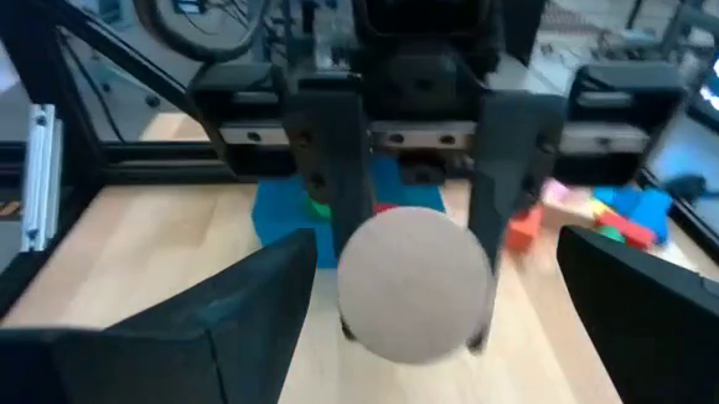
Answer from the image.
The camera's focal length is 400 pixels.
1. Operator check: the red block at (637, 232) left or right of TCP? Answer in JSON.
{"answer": "right"}
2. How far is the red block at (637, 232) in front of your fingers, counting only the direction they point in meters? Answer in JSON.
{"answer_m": 0.302}
